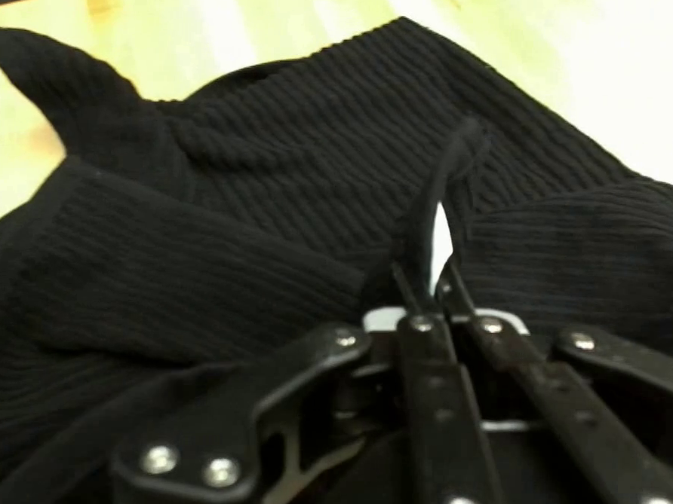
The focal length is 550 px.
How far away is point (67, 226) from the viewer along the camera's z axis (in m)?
0.253

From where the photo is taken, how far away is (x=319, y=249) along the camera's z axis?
0.268 metres

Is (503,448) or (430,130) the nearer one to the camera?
(503,448)

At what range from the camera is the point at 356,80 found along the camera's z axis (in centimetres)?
32.4

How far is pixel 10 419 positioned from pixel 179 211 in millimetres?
112

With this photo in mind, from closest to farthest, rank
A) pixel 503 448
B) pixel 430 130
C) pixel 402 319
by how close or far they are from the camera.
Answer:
pixel 503 448
pixel 402 319
pixel 430 130

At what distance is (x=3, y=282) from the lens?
0.757 feet

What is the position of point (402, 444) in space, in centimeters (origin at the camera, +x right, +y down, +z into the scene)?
(1.1, 3.1, 9.1)

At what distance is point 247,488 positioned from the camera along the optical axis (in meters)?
0.087

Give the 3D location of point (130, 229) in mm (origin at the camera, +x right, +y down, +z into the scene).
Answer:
(-98, -11, 262)

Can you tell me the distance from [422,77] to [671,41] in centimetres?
17.8

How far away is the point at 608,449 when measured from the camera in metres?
0.081

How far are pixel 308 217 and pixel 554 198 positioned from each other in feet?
0.393

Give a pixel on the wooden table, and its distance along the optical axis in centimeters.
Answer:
(207, 20), 40.0 centimeters

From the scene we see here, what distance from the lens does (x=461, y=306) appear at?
14.1cm

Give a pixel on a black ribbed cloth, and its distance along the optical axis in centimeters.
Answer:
[267, 193], 28.9 centimeters

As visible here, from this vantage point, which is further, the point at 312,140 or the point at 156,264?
the point at 312,140

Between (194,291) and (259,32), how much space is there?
226 mm

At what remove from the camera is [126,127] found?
29.4 cm
